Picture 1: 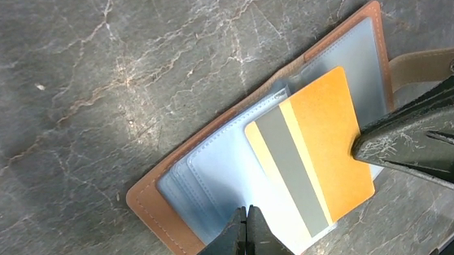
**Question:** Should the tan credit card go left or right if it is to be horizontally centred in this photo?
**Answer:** left

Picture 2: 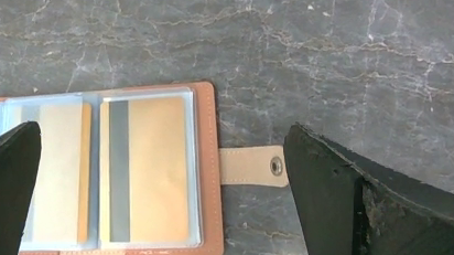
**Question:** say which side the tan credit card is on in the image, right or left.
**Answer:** left

